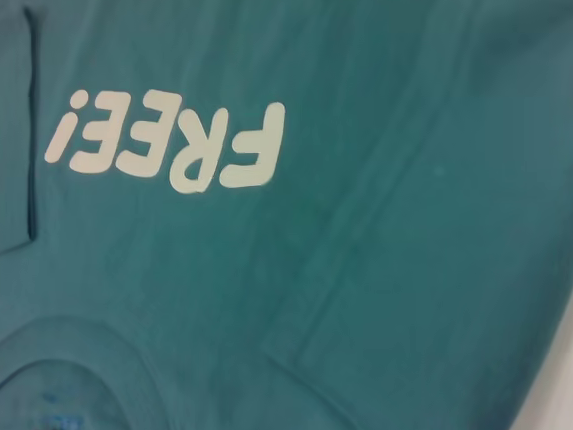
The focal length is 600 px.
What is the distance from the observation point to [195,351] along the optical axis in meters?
0.30

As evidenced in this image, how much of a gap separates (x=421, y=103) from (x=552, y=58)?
0.190 ft

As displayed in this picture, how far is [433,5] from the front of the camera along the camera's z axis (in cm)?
29.1

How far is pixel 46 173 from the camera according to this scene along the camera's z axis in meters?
0.40

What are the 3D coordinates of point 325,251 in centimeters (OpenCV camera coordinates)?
(1.9, 1.7, 28.8)

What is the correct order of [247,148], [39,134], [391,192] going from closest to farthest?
[391,192] < [247,148] < [39,134]

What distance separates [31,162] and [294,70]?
19.6 centimetres

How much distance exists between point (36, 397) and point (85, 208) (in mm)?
110

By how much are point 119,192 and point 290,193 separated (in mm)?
115

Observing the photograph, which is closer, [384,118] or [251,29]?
[384,118]

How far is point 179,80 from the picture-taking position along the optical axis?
364 mm

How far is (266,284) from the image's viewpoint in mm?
299

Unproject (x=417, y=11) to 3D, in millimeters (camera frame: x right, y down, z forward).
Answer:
(64, -99, 295)

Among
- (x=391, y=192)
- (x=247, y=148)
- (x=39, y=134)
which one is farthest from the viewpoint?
(x=39, y=134)

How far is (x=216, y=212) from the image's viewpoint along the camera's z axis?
0.32 metres

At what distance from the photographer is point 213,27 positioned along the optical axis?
1.182 ft

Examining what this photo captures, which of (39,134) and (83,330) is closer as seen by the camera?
(83,330)

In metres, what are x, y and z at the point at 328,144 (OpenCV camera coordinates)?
(0.021, -0.035, 0.302)

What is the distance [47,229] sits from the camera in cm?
38.2

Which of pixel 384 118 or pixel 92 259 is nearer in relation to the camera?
pixel 384 118

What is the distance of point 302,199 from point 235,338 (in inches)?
2.98

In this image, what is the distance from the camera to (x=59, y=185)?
0.39 metres

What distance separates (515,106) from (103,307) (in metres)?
0.24
